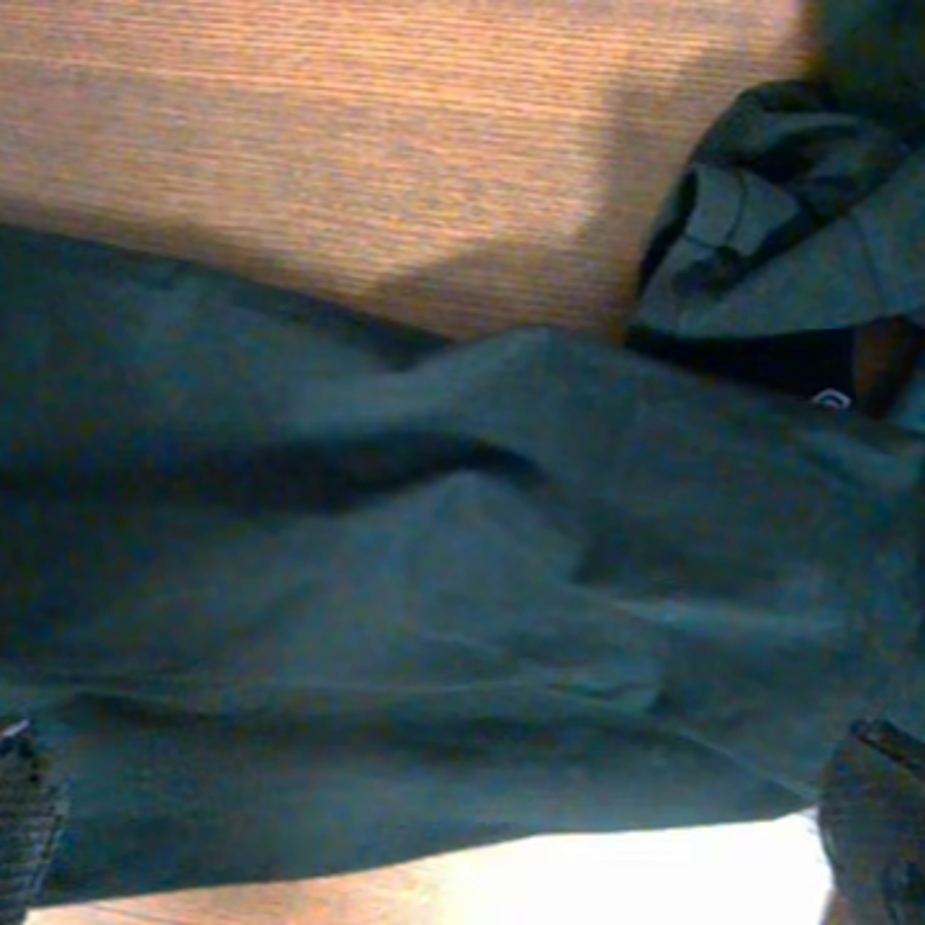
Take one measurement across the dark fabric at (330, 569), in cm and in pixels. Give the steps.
True size ≈ 22.6 cm
Opposite edges: (327, 870), (333, 310)
Size in pixels = √((333 − 327)² + (870 − 310)²) = 560 px
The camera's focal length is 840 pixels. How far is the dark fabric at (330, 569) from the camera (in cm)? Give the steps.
Distance = focal length × true size / size in pixels = 840 × 22.6 / 560 = 33.9 cm
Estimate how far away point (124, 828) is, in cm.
34.4
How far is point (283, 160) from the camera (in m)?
0.309
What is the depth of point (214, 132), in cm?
31.0
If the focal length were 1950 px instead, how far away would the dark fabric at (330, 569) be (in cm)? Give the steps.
Distance = focal length × true size / size in pixels = 1950 × 22.6 / 560 = 78.7 cm
